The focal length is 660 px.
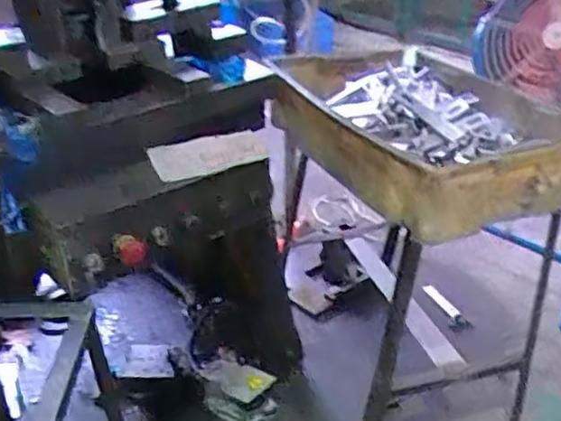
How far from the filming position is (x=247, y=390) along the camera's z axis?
4.719ft

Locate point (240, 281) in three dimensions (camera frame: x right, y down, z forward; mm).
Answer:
(-107, 192, 1774)

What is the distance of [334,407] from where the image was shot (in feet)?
5.836

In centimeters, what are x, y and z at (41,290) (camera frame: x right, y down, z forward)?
(-42.0, 14.0, 115.5)

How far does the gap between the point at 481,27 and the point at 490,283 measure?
2.383ft

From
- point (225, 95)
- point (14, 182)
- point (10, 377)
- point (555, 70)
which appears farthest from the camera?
point (555, 70)

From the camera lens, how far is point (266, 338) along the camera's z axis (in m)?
1.703

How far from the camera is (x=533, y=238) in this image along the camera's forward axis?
200.4cm

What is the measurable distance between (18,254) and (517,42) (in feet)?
4.396

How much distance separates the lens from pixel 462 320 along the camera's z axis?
1838mm

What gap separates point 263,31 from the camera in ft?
6.575

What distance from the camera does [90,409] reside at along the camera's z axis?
1492 millimetres

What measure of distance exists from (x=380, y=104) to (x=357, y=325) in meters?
0.764

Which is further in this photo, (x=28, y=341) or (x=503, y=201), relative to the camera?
(x=28, y=341)

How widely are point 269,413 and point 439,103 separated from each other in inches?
30.41

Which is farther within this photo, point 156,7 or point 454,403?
point 454,403

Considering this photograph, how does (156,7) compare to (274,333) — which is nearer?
(156,7)

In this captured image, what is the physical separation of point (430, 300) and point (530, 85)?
0.666 metres

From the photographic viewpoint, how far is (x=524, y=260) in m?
1.952

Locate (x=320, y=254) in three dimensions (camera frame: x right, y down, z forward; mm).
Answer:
(114, 126, 1884)

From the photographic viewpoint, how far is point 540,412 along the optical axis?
1558 mm

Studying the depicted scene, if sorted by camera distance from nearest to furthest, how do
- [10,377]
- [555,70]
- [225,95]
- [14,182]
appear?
[14,182]
[225,95]
[10,377]
[555,70]

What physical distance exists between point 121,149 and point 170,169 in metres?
0.094
